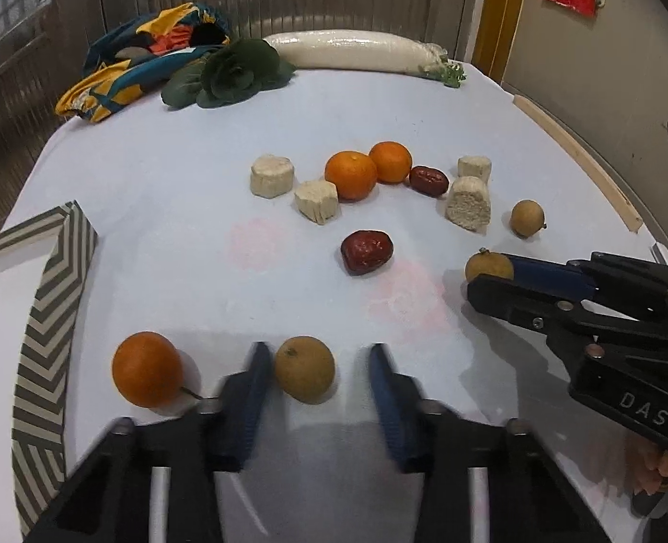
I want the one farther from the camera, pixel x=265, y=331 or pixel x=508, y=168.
Pixel x=508, y=168
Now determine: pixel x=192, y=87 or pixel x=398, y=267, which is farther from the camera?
Pixel x=192, y=87
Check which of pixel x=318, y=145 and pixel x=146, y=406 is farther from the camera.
Pixel x=318, y=145
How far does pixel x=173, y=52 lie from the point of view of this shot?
30.7 centimeters
